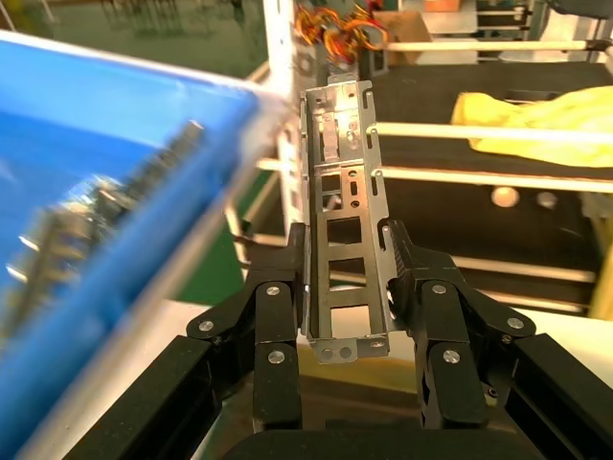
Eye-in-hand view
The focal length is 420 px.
Taking depth into account, the spot at x=539, y=80 and the spot at x=181, y=133 are 151 centimetres apart.
Taking depth into account, the spot at x=534, y=298 and the spot at x=42, y=235 are 138 centimetres apart.
Taking depth into account, the spot at x=547, y=176 and the spot at x=262, y=208 are 80 centimetres apart.
From where the picture was taken, the spot at x=181, y=133 is about 36 centimetres away.
Looking through the camera, the spot at x=539, y=80 is about 145 centimetres away.
Relative to the camera, the spot at x=262, y=208 sits at a depth of 133 centimetres.
